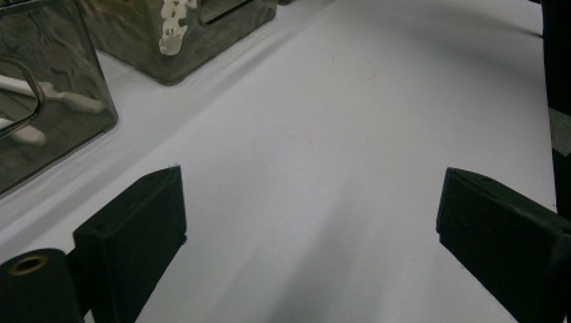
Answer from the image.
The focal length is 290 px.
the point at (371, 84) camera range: 0.248 m.
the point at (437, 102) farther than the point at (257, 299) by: 0.113 m.
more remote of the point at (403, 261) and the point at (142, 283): The point at (403, 261).
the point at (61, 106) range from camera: 0.144 m.
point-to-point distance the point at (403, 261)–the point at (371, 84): 0.152 m.
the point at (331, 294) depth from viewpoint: 0.138 m.
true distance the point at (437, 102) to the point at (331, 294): 0.187 m.
